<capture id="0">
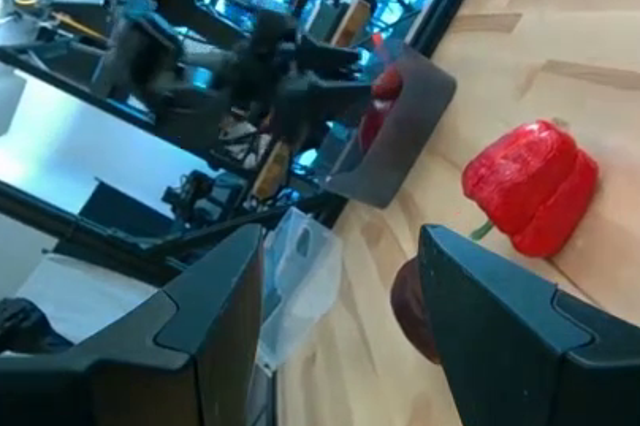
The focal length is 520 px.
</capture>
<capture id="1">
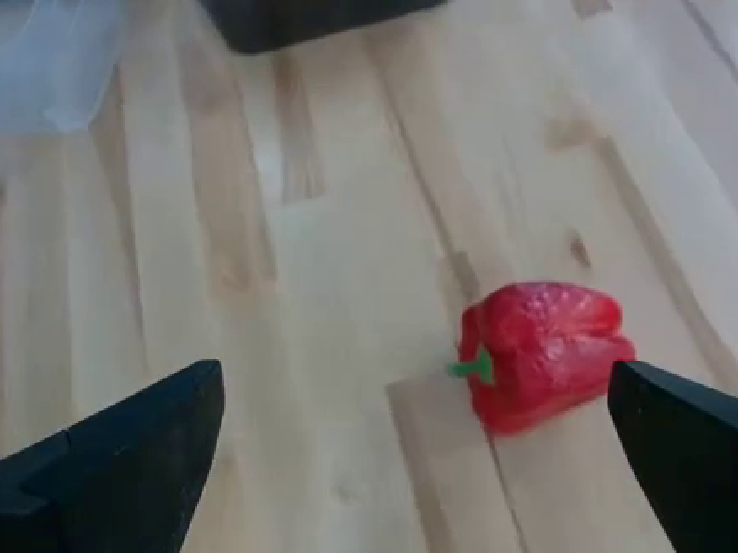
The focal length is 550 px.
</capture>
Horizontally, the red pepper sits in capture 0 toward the right.
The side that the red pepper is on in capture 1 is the right.
